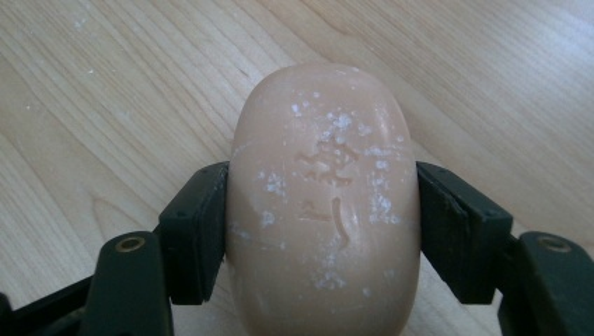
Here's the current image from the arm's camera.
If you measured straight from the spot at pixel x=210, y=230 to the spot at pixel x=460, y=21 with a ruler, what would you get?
15 centimetres
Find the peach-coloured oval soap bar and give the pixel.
x=325, y=203
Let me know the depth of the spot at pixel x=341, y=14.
14 centimetres
